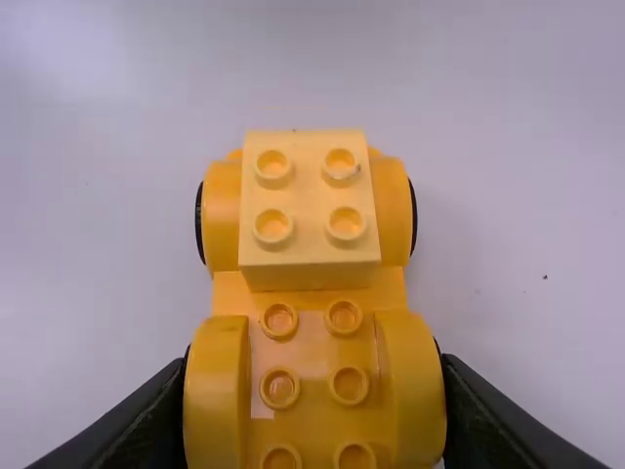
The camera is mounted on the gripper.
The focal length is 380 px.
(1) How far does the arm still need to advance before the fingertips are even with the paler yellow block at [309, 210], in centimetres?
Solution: 1.3
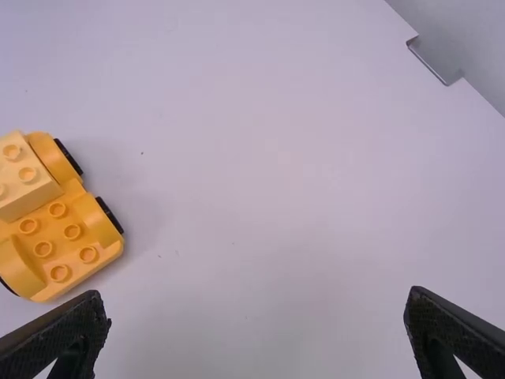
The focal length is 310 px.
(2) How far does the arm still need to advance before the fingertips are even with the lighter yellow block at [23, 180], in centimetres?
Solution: 7.2
